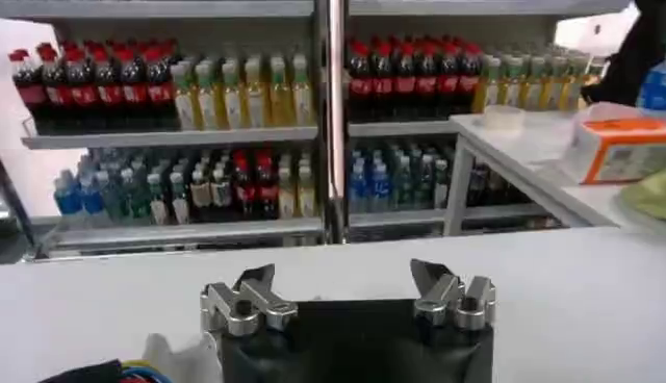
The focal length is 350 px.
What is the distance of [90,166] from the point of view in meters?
1.221

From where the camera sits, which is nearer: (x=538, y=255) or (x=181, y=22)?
(x=538, y=255)

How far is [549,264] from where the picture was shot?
15.23 inches

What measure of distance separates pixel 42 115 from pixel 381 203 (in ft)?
3.637

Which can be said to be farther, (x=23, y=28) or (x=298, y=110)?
(x=23, y=28)

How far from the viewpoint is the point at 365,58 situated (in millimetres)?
1066

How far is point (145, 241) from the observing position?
1.140m

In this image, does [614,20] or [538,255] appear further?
[614,20]

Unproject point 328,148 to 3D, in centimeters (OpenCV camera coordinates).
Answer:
(-2.6, -14.6, 101.8)

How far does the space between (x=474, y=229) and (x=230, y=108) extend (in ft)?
3.056

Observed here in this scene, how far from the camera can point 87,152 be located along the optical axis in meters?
1.336

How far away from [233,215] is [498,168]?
0.858 m

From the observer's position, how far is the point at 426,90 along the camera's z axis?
1.111 metres

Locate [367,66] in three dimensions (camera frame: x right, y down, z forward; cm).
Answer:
(9.6, -41.0, 107.2)

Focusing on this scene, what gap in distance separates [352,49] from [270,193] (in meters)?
0.538

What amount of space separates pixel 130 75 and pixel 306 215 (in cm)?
69.2

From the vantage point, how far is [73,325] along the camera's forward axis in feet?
1.019

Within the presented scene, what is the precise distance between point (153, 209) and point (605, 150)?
1227 millimetres

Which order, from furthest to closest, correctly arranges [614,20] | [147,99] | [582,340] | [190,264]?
[614,20] > [147,99] > [190,264] > [582,340]

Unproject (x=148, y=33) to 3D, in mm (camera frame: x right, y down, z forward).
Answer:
(-675, -585, 1218)

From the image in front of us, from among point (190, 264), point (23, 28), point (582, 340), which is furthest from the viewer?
point (23, 28)

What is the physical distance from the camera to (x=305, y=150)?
131.4 cm

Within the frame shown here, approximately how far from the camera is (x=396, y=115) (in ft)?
3.774
